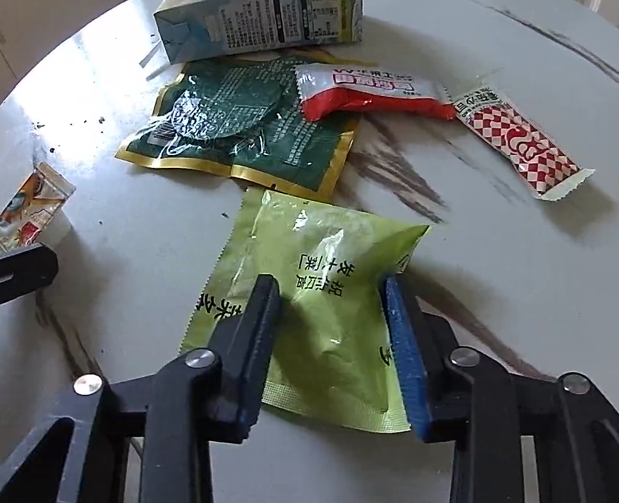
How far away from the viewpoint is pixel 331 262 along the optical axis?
4.67 inches

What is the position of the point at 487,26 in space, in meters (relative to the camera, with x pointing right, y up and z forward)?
(0.126, 0.153, 0.210)

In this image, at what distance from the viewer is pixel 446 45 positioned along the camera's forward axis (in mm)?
201

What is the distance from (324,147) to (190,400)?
125 mm

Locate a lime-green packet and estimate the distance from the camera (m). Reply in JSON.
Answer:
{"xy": [320, 286], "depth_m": 0.118}

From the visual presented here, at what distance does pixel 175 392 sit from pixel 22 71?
1.310 meters

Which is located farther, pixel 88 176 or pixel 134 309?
pixel 88 176

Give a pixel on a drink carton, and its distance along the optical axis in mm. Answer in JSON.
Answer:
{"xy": [265, 10], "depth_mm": 179}

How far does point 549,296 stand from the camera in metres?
0.128

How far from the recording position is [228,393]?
0.249ft

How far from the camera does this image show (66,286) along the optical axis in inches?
5.94

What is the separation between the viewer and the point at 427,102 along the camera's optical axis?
0.169 metres

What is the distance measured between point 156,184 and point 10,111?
7.61 inches

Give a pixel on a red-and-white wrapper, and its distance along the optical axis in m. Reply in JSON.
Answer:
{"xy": [369, 93], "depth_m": 0.169}

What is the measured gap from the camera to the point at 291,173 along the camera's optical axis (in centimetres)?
15.7

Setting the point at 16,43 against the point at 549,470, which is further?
the point at 16,43

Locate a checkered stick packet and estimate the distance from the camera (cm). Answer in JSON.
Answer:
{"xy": [523, 145], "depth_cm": 15.2}

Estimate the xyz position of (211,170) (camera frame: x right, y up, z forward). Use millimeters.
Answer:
(-45, 36, 167)

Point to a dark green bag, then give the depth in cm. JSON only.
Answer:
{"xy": [246, 126], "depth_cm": 16.9}

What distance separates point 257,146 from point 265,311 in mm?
89

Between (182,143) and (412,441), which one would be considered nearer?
(412,441)

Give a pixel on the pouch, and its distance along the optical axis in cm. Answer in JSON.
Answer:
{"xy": [28, 206], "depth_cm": 14.6}

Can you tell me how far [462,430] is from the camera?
67 millimetres
